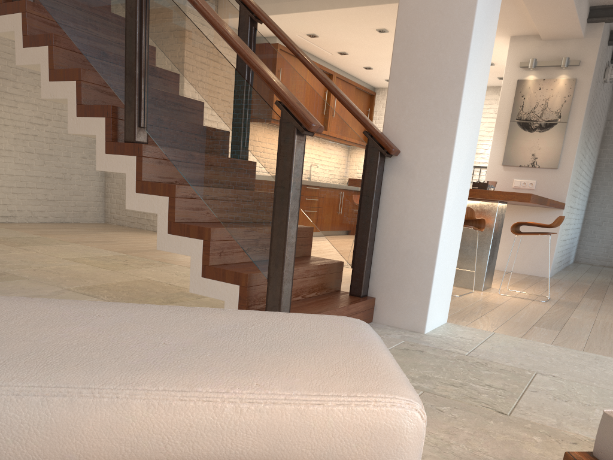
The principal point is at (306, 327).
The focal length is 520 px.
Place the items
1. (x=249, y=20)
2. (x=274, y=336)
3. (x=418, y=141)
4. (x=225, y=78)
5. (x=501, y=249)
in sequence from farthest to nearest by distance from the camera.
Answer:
(x=501, y=249)
(x=249, y=20)
(x=418, y=141)
(x=225, y=78)
(x=274, y=336)

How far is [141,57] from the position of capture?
269cm

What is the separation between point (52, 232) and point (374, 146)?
4.60 metres

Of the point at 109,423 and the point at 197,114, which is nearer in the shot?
the point at 109,423

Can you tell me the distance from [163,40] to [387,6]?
4118mm

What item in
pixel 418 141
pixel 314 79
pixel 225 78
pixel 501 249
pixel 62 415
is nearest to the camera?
pixel 62 415

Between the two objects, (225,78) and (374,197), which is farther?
(374,197)

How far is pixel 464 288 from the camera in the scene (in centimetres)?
503

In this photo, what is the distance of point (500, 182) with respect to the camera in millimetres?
6682

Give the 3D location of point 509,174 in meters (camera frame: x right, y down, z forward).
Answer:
(2.57, -1.93, 6.61)

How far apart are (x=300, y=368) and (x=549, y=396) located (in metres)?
1.83

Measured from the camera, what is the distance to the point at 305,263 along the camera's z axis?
3075 mm

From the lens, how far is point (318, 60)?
8313 mm

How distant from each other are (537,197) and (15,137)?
6.12 meters

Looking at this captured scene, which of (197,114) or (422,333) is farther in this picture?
(422,333)

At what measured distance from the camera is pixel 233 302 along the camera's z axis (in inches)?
102

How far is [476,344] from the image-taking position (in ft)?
9.93

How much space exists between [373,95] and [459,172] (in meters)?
7.93

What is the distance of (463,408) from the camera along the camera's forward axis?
6.72 ft

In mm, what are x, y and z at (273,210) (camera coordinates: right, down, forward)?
(-153, -536, 2397)

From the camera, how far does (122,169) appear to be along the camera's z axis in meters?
2.85

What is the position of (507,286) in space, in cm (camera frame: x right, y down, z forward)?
(201, -41, 521)

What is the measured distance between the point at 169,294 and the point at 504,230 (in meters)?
4.87
